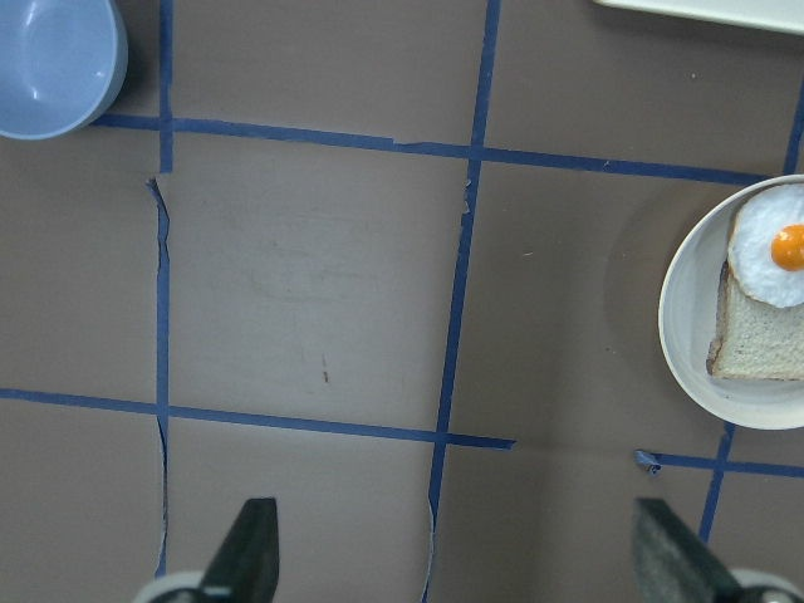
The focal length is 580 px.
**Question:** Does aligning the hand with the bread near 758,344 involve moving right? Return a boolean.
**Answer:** True

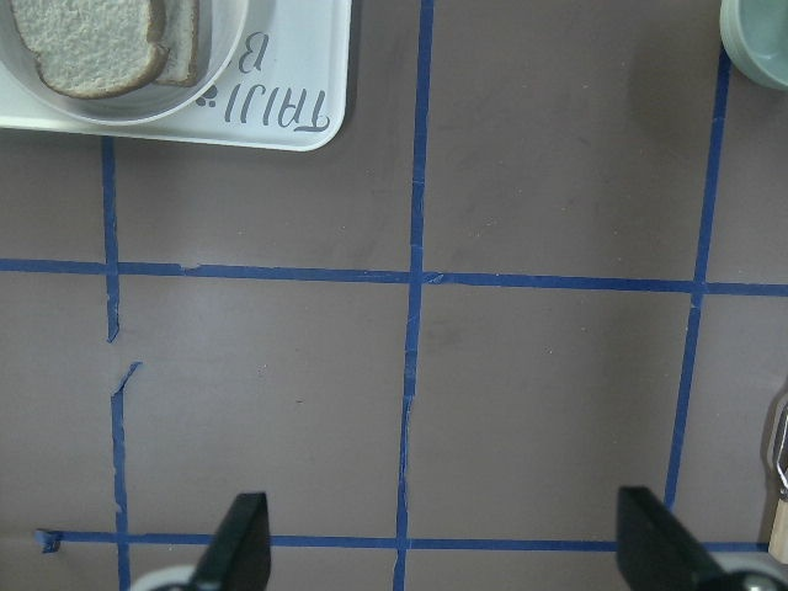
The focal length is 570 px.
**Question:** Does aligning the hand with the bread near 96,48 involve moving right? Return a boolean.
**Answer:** False

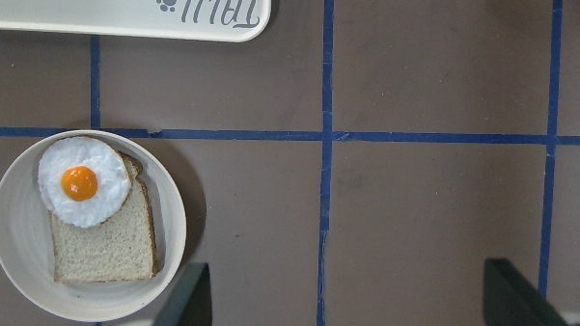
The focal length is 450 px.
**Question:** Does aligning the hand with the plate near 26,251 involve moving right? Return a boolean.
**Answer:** False

